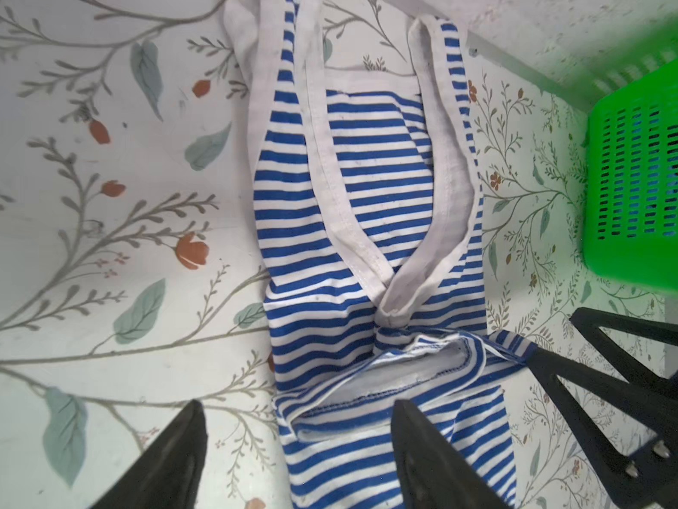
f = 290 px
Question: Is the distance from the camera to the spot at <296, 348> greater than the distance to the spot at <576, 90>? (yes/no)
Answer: No

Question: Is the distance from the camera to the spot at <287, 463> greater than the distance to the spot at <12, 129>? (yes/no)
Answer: Yes

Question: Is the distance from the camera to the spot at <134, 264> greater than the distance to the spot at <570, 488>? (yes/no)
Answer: No

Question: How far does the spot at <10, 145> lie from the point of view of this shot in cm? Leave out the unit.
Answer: 9.9

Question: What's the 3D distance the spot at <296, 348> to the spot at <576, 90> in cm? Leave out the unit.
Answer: 42.6

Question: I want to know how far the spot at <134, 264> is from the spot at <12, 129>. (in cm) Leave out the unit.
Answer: 6.6

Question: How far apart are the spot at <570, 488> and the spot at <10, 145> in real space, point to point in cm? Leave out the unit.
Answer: 53.8

